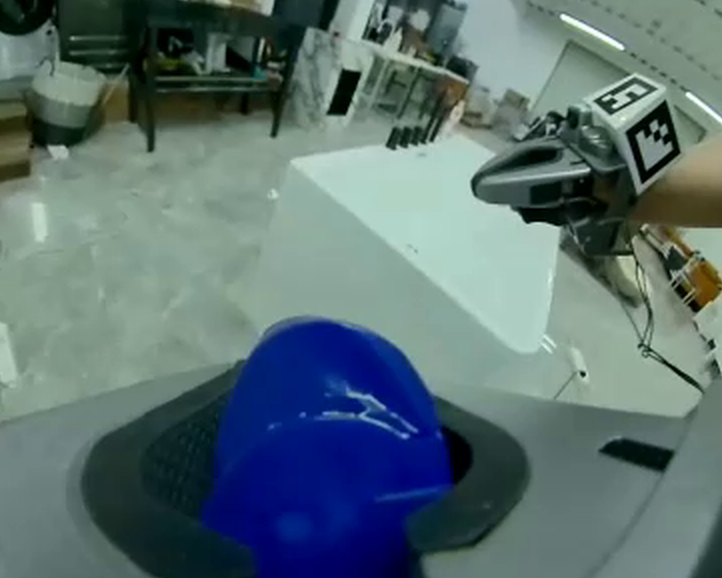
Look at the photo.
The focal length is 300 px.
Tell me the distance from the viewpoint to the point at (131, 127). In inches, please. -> about 54.7 inches
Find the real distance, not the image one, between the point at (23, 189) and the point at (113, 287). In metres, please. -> about 0.796 metres
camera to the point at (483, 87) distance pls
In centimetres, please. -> about 576.6 centimetres
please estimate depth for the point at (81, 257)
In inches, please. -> about 33.1 inches
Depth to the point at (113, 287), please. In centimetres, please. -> about 85.5 centimetres
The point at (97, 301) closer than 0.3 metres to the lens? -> no
